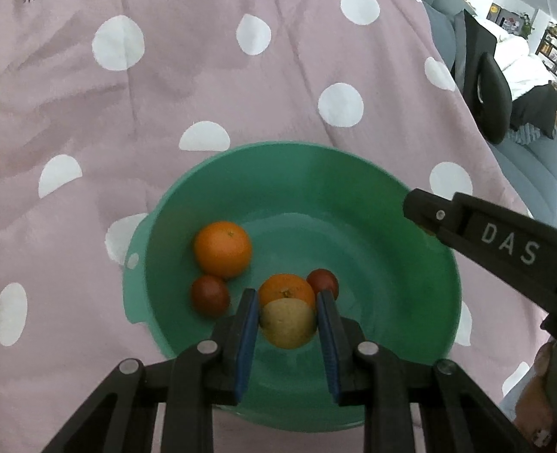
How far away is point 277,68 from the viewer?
0.34 m

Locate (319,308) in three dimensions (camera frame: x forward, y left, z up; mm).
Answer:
(104, -17, -34)

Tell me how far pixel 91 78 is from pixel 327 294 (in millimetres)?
326

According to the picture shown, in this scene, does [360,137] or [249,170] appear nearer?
[249,170]

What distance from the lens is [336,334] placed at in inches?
3.36

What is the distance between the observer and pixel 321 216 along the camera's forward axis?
0.25 m

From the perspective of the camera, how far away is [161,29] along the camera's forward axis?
0.23 meters

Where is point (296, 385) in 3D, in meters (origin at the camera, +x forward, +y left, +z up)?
(0.163, -0.012, -0.113)

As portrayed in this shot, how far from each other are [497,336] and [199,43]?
524mm

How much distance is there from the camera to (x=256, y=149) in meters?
0.20

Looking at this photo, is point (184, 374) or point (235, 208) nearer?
point (184, 374)

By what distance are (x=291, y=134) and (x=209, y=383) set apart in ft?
1.07

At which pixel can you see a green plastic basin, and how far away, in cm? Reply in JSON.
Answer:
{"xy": [410, 260], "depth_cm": 19.6}

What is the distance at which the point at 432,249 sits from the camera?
0.571 feet

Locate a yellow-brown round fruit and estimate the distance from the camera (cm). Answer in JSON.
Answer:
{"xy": [289, 323], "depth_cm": 10.8}

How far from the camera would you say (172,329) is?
0.13m

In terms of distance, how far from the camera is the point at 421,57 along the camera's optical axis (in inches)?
12.16

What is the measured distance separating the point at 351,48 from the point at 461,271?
1.129 feet

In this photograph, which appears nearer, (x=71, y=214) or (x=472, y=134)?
(x=71, y=214)
